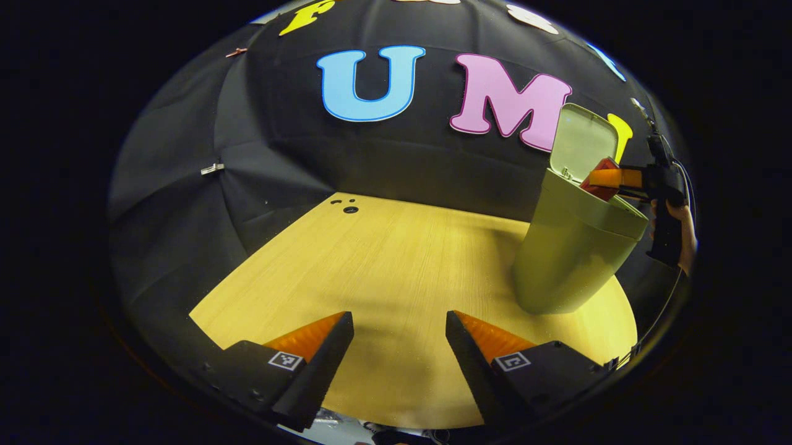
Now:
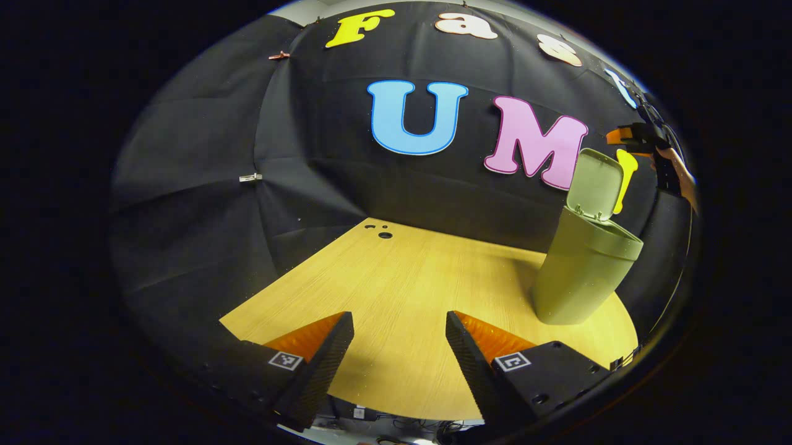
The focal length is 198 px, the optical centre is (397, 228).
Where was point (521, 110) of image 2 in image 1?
[489, 67]
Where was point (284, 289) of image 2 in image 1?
[244, 278]
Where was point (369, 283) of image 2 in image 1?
[325, 265]
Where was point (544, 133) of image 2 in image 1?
[520, 91]
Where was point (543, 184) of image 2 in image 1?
[522, 145]
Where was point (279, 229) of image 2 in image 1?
[247, 215]
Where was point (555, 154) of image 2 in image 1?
[534, 113]
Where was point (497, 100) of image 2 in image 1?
[460, 57]
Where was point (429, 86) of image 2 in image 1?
[381, 51]
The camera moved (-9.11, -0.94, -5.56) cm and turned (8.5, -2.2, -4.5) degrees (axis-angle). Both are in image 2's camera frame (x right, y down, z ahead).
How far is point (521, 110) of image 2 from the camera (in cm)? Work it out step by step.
In image 1: (489, 67)
Lens distortion: too large to triangulate
Estimated depth: about 43.6 cm
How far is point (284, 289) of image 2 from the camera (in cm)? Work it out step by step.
In image 1: (244, 278)
Lens distortion: too large to triangulate
Estimated depth: about 40.2 cm
